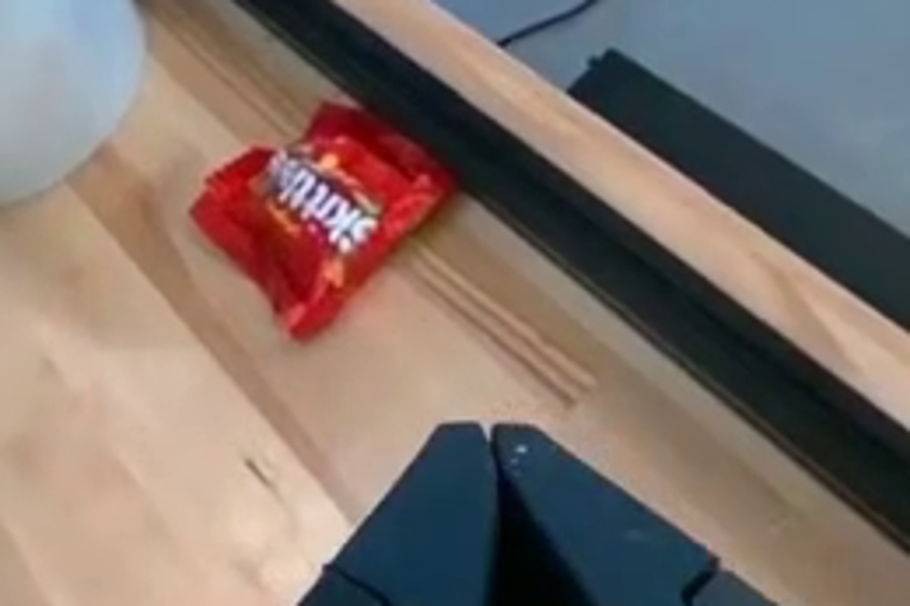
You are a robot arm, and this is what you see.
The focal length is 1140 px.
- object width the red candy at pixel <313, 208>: 6.6 centimetres
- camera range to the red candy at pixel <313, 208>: 36.3 centimetres
